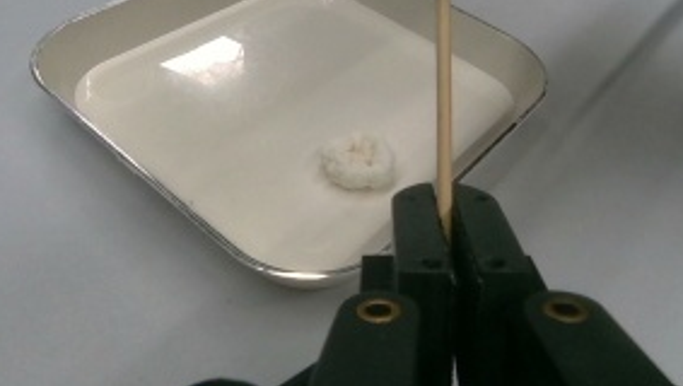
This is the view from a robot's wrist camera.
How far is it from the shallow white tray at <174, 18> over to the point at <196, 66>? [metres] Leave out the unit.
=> 0.029
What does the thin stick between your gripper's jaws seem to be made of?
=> Light-coloured wood
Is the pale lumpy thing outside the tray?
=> No, it's lying inside the tray.
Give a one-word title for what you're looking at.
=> Tray
